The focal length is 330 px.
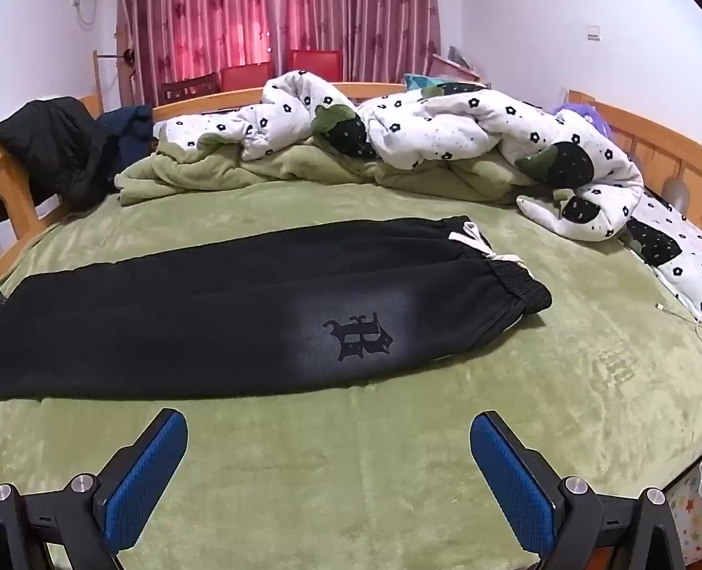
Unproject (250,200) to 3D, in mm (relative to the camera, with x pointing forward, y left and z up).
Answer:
(754, 234, 203)

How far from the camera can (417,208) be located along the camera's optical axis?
727mm

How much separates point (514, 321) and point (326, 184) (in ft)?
2.008

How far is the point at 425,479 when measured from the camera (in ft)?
0.817

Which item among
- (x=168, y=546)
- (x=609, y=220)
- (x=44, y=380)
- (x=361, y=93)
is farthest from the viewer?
(x=361, y=93)

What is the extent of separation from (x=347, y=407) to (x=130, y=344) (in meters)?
0.274

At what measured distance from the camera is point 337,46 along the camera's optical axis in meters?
1.971

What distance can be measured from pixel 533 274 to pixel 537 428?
1.030ft

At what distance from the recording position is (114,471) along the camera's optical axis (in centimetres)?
6.1

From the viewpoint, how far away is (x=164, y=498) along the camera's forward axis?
214 millimetres

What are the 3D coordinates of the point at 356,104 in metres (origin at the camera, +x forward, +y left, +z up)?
(1.011, -0.027, 0.610)

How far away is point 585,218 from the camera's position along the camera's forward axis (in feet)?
2.019

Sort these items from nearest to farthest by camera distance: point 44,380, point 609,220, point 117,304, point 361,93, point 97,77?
1. point 44,380
2. point 117,304
3. point 609,220
4. point 361,93
5. point 97,77

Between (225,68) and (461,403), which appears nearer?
(461,403)

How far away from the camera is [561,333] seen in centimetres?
39.7

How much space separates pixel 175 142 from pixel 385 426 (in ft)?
3.060

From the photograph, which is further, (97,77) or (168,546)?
(97,77)

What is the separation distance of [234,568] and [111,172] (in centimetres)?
117.4

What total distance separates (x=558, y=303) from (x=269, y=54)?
2.387m

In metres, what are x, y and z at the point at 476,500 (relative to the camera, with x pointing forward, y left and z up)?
(0.230, -0.112, -0.182)

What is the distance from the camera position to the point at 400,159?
2.455 feet

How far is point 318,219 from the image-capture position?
2.173ft
